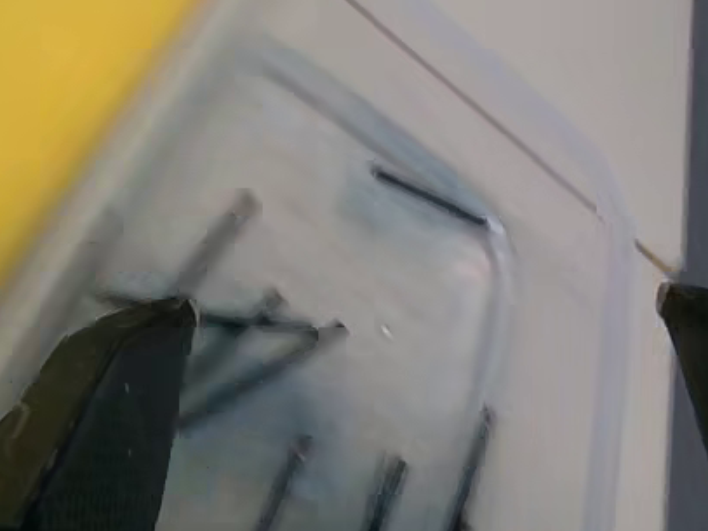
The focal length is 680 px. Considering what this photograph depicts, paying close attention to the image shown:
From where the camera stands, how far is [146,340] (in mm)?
84

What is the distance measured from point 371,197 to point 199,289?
0.07 meters

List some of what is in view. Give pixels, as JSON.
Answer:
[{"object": "clear plastic tray", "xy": [548, 199]}]

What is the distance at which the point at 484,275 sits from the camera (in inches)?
9.97

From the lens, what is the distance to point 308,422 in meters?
0.19

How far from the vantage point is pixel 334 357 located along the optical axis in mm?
204

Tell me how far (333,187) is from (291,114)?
28mm

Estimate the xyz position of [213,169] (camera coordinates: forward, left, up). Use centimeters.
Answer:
(19.9, 4.1, 2.8)

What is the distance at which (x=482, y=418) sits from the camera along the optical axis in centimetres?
23.4

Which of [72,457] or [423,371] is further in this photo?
[423,371]

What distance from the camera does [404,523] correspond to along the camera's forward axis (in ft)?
0.66

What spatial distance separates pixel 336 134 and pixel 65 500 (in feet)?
0.60

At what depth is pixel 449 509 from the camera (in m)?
0.21

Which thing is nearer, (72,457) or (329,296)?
(72,457)

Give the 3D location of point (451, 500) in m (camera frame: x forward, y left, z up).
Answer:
(0.215, -0.031, -0.074)

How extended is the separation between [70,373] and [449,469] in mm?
166

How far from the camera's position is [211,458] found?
0.17 m
